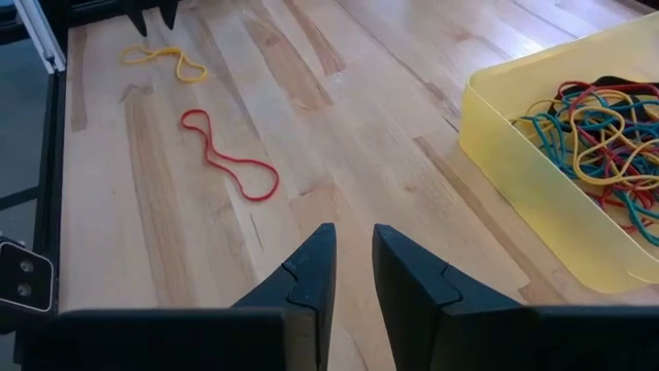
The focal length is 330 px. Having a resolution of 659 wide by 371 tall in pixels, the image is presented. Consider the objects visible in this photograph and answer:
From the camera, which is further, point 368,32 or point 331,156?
point 368,32

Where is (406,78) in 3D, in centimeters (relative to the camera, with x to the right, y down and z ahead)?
(8.8, -11.8, 37.5)

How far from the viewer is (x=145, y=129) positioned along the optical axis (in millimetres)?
348

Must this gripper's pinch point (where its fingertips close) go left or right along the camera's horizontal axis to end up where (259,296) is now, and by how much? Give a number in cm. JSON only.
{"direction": "left", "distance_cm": 2.3}

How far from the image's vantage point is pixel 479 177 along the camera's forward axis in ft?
0.952

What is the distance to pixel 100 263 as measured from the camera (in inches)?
10.29

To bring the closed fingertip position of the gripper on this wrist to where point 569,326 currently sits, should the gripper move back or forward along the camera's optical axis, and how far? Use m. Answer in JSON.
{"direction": "back", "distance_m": 0.075}

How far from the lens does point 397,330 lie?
82mm

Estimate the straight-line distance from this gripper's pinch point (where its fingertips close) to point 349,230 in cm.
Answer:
15.9

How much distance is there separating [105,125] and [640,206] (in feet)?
1.617

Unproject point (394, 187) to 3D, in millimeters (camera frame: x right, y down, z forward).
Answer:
(58, 2, 289)

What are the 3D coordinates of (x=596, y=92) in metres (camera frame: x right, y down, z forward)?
(0.244, -0.083, 0.301)

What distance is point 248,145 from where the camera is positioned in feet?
1.072

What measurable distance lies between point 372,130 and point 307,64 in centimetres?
13.2

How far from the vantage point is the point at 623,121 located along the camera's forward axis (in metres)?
0.271

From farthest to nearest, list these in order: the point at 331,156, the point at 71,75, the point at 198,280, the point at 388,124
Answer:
the point at 71,75
the point at 388,124
the point at 331,156
the point at 198,280

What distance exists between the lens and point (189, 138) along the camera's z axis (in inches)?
13.24

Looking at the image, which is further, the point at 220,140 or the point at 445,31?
the point at 445,31

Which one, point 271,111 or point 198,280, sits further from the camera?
point 271,111

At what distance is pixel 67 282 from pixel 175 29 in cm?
35.9

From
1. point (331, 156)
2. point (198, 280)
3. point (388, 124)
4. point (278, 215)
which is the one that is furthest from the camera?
point (388, 124)

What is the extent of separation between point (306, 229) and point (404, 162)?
10.9 cm

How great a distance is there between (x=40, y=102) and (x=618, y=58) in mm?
628

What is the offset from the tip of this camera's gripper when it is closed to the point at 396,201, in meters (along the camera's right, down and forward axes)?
(0.047, -0.004, 0.172)

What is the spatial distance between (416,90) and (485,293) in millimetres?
329

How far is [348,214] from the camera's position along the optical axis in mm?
276

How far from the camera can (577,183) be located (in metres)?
0.275
